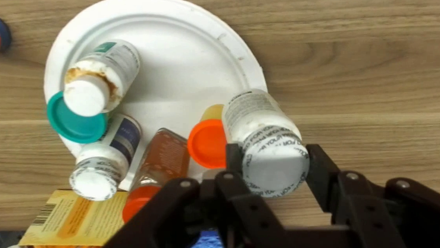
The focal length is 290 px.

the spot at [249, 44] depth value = 27.3 cm
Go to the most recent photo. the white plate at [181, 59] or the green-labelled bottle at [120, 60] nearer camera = the green-labelled bottle
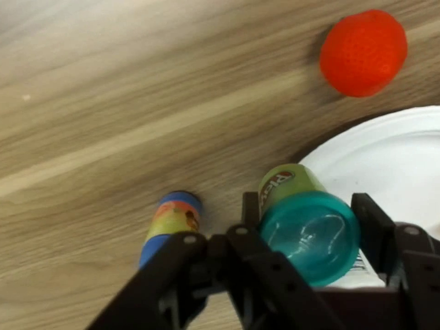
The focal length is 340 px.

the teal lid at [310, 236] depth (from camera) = 15.1 cm
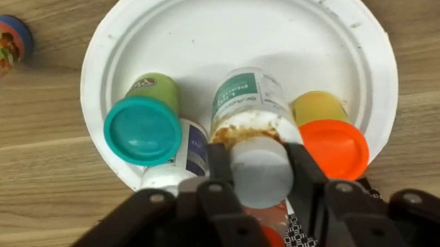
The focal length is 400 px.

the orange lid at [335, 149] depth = 26.0 cm
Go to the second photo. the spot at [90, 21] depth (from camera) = 20.3 cm
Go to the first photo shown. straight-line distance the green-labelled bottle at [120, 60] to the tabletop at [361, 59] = 22.2 cm
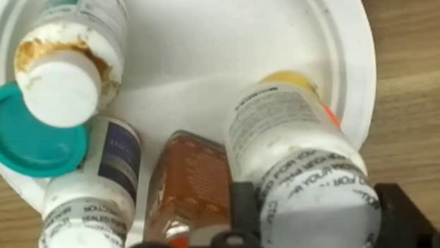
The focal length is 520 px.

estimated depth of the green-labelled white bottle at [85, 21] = 20.4 cm
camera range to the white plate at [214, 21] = 27.7 cm
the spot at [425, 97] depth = 30.7 cm
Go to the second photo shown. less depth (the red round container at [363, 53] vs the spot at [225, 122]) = the red round container at [363, 53]
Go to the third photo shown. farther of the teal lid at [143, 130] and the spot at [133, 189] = the spot at [133, 189]
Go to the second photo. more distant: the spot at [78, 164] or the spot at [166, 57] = the spot at [78, 164]
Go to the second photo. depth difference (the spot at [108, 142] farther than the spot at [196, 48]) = 3.1 cm
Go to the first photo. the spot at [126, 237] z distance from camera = 8.9 cm
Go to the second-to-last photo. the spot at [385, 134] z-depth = 29.4 cm
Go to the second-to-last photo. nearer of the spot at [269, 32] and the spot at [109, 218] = the spot at [109, 218]
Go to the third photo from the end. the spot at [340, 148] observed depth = 21.0 cm
